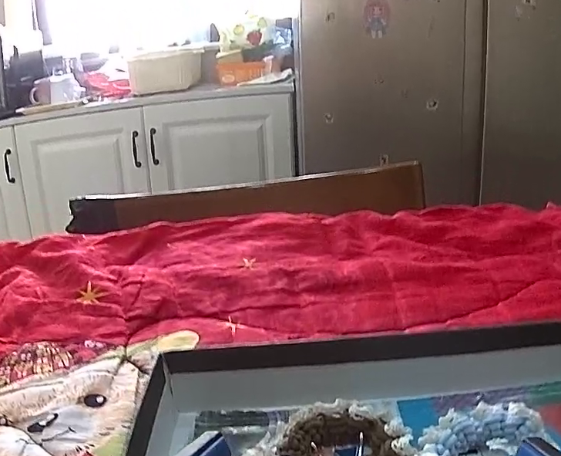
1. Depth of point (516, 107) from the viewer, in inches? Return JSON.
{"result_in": 52.7}
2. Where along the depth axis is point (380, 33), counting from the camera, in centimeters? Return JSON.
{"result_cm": 129.2}
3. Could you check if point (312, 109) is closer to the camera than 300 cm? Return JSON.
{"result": true}
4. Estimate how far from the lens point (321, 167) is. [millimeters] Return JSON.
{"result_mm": 1391}
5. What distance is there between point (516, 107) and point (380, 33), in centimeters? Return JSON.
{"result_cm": 39.1}
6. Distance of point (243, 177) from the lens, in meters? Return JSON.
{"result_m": 1.755}
